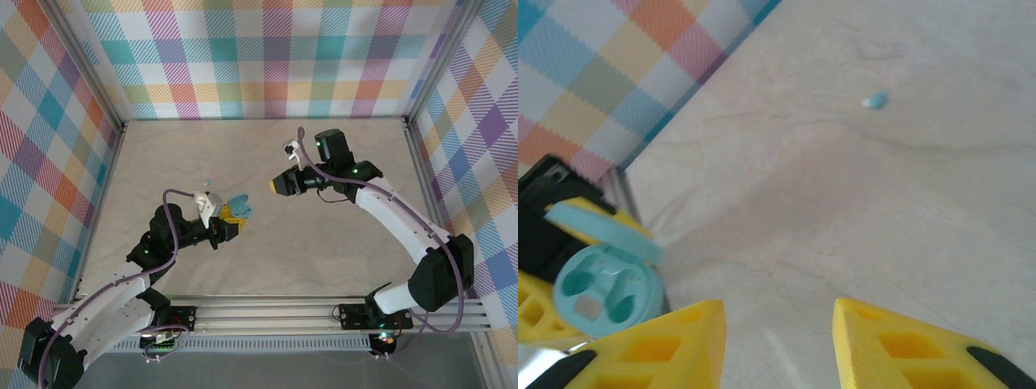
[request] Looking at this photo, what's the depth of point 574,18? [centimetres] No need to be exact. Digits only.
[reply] 53
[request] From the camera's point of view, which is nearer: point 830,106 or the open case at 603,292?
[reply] open case at 603,292
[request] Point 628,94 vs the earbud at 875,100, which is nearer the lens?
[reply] earbud at 875,100
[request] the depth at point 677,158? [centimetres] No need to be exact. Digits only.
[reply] 59
